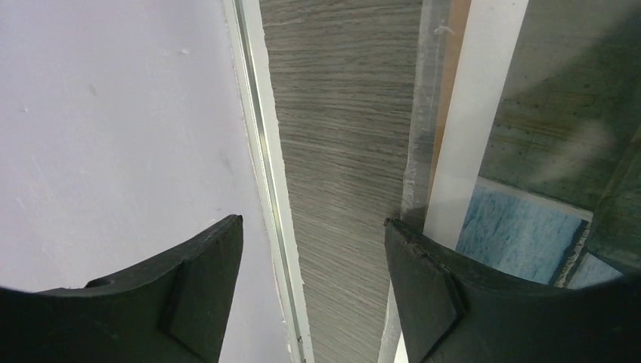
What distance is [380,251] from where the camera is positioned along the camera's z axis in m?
0.162

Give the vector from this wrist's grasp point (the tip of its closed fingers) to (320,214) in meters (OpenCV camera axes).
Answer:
(0.002, -0.001, 0.032)

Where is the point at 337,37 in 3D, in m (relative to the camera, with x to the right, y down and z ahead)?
(0.007, -0.058, 0.129)

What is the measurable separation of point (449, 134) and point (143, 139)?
186 mm

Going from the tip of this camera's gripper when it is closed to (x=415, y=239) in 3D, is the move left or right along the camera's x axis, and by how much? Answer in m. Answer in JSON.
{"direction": "right", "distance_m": 0.035}

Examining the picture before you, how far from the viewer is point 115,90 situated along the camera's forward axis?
188mm

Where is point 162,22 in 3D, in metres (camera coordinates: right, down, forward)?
(-0.096, -0.098, 0.196)

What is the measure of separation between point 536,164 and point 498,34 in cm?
4.1

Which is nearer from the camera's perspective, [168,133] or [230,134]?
[168,133]

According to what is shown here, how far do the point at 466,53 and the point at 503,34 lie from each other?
0.036 ft

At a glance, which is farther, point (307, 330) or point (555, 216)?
point (307, 330)

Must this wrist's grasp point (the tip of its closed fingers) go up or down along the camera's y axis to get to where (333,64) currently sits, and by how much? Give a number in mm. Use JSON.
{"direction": "up", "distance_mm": 67}

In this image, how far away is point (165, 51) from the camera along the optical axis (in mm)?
203

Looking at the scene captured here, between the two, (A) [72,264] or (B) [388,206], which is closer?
(B) [388,206]

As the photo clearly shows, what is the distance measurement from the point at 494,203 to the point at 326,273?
0.114 metres

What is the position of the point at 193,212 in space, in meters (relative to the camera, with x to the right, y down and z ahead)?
(-0.098, 0.023, 0.252)

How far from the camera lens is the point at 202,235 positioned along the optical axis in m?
0.117

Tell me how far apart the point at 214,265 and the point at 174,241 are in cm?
15.8

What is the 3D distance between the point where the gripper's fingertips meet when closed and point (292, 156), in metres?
0.044

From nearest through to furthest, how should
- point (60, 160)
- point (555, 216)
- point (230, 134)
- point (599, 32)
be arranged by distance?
point (599, 32), point (555, 216), point (60, 160), point (230, 134)

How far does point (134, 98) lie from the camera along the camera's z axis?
0.198m

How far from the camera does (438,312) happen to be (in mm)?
86

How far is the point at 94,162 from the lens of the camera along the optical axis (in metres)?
0.191

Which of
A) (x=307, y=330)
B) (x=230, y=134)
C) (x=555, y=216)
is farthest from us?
(x=307, y=330)

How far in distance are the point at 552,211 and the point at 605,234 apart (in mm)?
15

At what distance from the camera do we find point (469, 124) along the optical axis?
0.110m

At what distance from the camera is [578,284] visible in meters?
0.108
